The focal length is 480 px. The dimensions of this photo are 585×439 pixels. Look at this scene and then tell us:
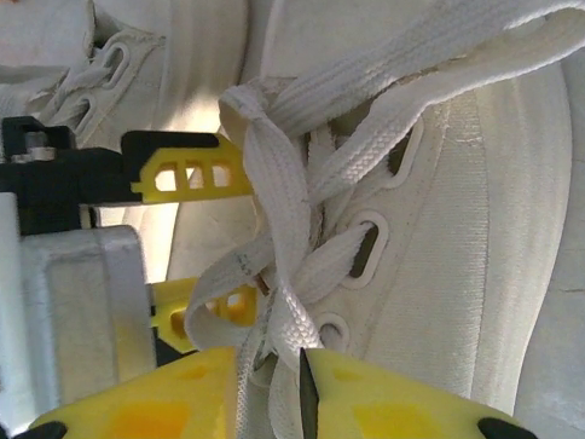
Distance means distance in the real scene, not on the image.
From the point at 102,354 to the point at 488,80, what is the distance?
112mm

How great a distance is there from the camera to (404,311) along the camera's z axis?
0.462 feet

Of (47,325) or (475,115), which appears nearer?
(47,325)

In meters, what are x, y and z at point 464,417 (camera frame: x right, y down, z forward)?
(0.023, 0.027, 0.067)

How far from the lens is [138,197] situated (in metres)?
0.16

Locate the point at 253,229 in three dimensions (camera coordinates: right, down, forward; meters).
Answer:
(-0.021, 0.005, 0.249)

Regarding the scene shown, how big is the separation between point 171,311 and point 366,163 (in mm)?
85

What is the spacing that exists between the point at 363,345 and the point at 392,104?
0.227ft

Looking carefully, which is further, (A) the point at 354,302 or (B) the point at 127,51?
(B) the point at 127,51

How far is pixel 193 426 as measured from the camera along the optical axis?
2.53 inches

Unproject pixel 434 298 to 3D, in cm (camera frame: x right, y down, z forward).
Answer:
(4.0, 2.2, 13.9)

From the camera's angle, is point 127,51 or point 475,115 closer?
point 475,115

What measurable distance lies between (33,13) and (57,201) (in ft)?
1.14

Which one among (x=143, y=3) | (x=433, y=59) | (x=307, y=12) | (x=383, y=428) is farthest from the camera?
(x=143, y=3)

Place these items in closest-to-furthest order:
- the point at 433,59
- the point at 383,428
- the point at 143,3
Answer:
1. the point at 383,428
2. the point at 433,59
3. the point at 143,3

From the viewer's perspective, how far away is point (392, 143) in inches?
4.97

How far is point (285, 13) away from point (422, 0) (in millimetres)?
45

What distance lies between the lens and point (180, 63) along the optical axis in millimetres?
208

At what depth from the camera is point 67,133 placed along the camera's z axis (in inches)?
6.77

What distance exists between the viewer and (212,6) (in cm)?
20.4

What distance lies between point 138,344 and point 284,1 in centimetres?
11.5

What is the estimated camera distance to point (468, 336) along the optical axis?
140 millimetres

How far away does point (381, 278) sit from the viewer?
14.2 centimetres
